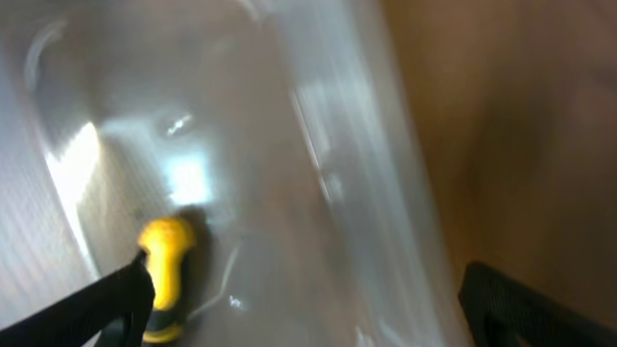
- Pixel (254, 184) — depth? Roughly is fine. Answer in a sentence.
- I'd say 22 cm.
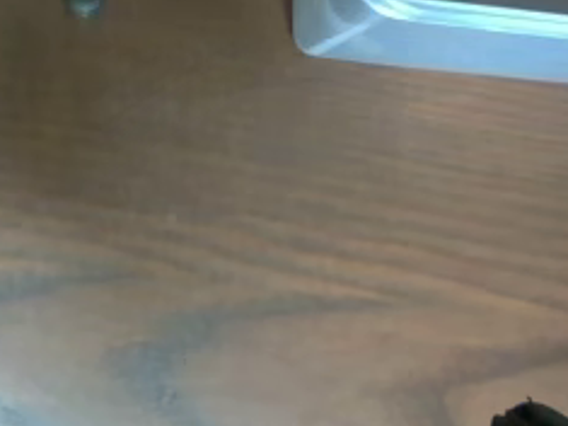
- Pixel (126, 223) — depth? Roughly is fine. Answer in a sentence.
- I'd say 30 cm.
